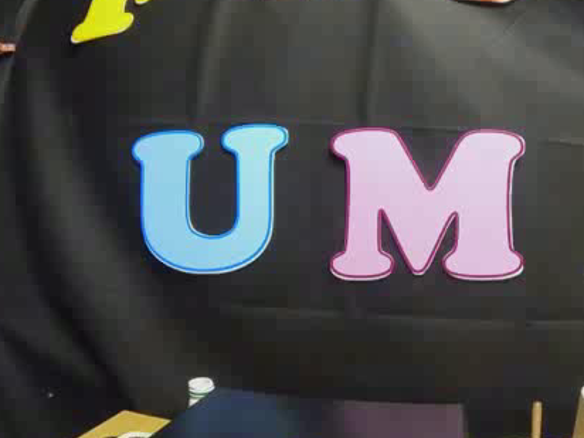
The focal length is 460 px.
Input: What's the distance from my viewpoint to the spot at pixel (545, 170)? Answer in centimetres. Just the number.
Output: 77.8
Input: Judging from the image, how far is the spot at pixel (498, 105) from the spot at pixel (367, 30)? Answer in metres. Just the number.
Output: 0.313
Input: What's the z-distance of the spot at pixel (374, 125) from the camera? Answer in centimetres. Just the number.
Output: 84.7
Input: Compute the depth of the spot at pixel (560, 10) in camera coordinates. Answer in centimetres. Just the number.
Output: 78.7
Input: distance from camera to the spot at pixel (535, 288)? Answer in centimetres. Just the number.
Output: 77.0
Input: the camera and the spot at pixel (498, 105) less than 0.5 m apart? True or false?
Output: False
